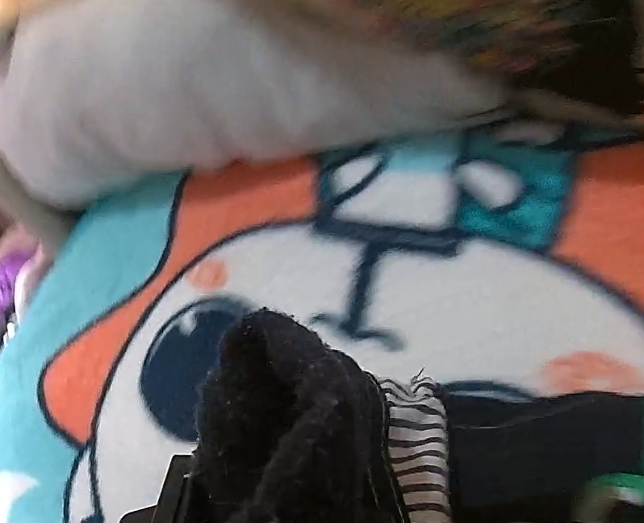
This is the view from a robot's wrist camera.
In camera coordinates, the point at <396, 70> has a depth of 264mm.
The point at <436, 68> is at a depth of 250mm.
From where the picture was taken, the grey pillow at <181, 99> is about 284mm away.
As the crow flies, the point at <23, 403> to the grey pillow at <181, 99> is 267mm.
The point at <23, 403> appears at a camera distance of 334mm.
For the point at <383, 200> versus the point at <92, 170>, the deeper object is the point at <92, 170>.
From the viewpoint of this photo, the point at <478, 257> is 241mm away.
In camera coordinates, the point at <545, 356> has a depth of 199mm.
